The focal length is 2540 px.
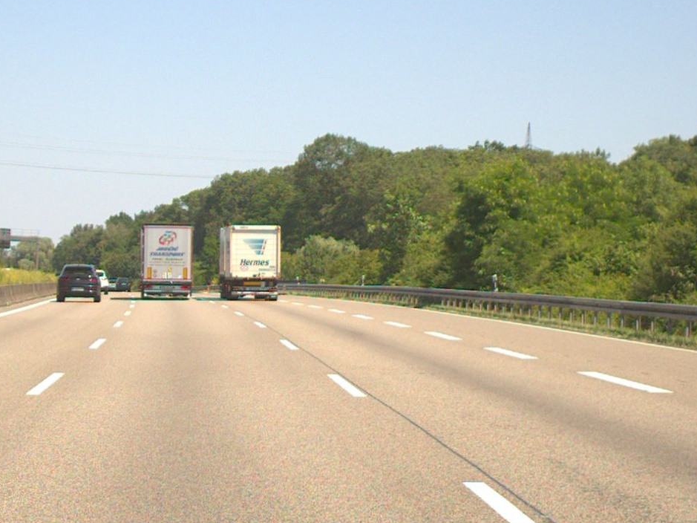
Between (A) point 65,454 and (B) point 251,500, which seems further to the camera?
(A) point 65,454

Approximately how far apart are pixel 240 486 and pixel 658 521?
10.6 feet

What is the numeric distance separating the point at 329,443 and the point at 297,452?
110 centimetres

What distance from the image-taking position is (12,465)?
18767 mm

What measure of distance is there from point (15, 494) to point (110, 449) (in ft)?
12.9

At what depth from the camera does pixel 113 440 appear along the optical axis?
71.1 ft

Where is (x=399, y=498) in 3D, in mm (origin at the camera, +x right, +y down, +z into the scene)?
(335, 1541, 16727)

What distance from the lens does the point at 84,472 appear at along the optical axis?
18.1 metres

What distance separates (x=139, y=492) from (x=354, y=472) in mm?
2217

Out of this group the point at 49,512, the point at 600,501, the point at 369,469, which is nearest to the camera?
the point at 49,512

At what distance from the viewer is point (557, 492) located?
1709cm

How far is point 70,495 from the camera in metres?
16.5

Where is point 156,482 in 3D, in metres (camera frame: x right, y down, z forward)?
(-1.32, 1.51, 17.45)

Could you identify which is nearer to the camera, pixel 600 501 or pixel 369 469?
pixel 600 501

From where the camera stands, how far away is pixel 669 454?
20529 mm

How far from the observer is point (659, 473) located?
61.4 ft

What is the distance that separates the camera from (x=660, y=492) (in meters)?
17.2

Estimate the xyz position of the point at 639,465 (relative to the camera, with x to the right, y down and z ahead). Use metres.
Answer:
(2.22, 1.55, 19.53)

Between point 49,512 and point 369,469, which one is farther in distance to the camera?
point 369,469

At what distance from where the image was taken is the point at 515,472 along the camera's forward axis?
18.6 meters

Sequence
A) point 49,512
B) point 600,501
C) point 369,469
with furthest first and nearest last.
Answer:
point 369,469 > point 600,501 > point 49,512

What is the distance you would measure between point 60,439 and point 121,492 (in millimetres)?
4927

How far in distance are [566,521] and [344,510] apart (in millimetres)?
1403
